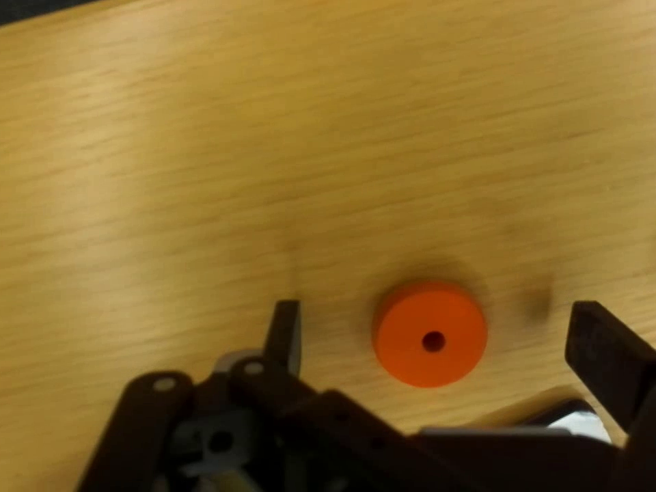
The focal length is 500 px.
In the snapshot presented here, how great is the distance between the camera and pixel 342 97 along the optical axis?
0.472ft

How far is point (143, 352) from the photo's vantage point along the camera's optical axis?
0.17 meters

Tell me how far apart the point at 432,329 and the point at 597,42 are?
0.10 m

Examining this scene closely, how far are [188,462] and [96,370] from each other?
0.08 meters

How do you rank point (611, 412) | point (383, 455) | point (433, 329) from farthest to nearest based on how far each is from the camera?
point (433, 329)
point (611, 412)
point (383, 455)

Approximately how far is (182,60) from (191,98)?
0.01m

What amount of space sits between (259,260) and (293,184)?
1.06 inches

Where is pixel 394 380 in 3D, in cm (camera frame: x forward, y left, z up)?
(17.4, -2.3, -4.7)

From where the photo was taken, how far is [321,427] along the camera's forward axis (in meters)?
0.09

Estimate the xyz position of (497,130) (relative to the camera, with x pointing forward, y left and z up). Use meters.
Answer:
(0.147, -0.050, 0.034)

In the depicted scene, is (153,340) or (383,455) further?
(153,340)

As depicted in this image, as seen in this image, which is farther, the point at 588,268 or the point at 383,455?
the point at 588,268

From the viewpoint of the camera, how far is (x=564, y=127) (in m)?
0.15

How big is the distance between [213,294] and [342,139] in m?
0.07

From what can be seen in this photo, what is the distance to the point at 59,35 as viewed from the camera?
13.9 cm

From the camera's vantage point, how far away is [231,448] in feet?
0.38

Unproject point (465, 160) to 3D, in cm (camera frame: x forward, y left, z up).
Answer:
(15.0, -4.1, 2.6)

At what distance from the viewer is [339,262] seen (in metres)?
0.16

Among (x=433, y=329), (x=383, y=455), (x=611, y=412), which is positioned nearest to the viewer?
(x=383, y=455)

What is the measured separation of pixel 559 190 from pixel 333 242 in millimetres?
71

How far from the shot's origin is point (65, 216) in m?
0.16

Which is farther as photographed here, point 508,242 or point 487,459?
point 508,242

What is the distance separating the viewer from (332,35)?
0.455 ft
